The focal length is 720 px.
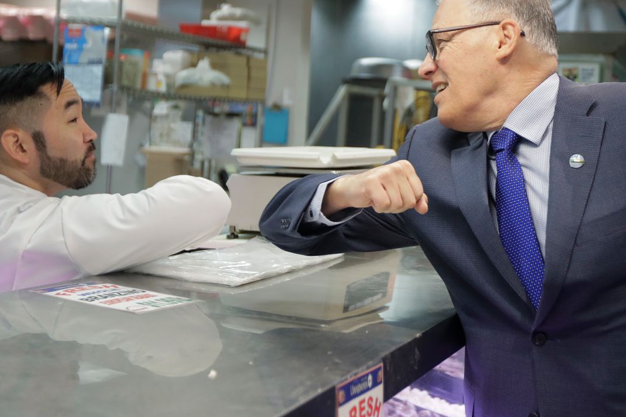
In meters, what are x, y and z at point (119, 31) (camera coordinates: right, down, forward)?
(-1.36, -1.25, 5.02)

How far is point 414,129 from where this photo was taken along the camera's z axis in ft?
5.39

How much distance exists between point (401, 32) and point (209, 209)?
342 inches

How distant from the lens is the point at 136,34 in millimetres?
5795

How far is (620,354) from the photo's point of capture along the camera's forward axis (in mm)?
1245

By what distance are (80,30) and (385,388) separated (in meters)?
4.49

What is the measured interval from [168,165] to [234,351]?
5383mm

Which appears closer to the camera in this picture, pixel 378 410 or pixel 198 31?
pixel 378 410

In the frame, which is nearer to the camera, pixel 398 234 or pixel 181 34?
pixel 398 234

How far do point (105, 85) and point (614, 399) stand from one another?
4591 millimetres

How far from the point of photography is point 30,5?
903cm

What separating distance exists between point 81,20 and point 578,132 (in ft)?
14.7

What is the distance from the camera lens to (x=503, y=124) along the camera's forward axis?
1.49 meters

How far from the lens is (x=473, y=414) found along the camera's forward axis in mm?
1427

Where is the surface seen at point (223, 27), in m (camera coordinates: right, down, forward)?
(-0.80, -1.62, 6.40)

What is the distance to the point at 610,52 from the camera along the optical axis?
6269 millimetres

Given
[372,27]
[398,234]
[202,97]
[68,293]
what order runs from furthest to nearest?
[372,27], [202,97], [398,234], [68,293]

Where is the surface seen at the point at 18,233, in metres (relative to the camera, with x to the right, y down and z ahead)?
(-0.62, 0.05, 1.51)

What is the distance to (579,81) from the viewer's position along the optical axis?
5.97 metres

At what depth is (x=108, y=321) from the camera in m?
1.12

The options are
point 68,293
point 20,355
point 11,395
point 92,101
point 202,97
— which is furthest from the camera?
point 202,97

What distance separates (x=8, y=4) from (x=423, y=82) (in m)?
5.74

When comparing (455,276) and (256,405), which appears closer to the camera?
(256,405)
